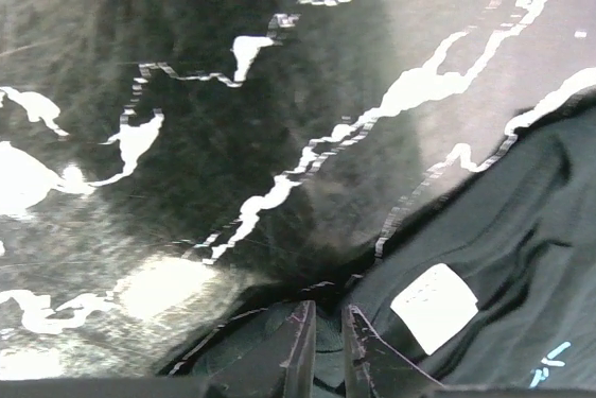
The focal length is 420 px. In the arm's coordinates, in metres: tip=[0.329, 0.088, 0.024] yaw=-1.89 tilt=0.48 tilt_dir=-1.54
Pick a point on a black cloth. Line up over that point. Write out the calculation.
Black cloth: pixel (557, 236)
Spot straight below the gripper: (313, 288)
Error right in the picture ~ 0.124 m
Error up in the picture ~ -0.008 m, after correcting for the viewing angle (in raw pixels, the point is above the landing spot)
Picture right, in the arm's axes = (cos(yaw), sin(yaw)) = (cos(-1.89), sin(-1.89)) = (-0.314, -0.949)
Picture up, in the arm's axes = (-sin(yaw), cos(yaw)) = (0.949, -0.314)
Move = error right * picture right + error up * picture up = 0.124 * (-0.314, -0.949) + (-0.008) * (0.949, -0.314) = (-0.047, -0.115) m
Target = tip + move = (0.329, 0.088) + (-0.047, -0.115) = (0.282, -0.027) m
Distance to move = sqrt((-0.047)**2 + (-0.115)**2) = 0.124 m
Lined up to begin with (within 0.02 m)? 0.124 >= 0.02, so no
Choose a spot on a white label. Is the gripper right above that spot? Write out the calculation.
White label: pixel (436, 305)
Spot straight below the gripper: (313, 288)
Error right in the picture ~ 0.053 m
Error up in the picture ~ -0.021 m
Picture right, in the arm's axes = (cos(yaw), sin(yaw)) = (cos(-1.89), sin(-1.89)) = (-0.314, -0.949)
Picture up, in the arm's axes = (-sin(yaw), cos(yaw)) = (0.949, -0.314)
Move = error right * picture right + error up * picture up = 0.053 * (-0.314, -0.949) + (-0.021) * (0.949, -0.314) = (-0.037, -0.044) m
Target = tip + move = (0.329, 0.088) + (-0.037, -0.044) = (0.292, 0.044) m
Distance to move = sqrt((-0.037)**2 + (-0.044)**2) = 0.057 m
Lined up (within 0.02 m)? 0.057 >= 0.02, so no
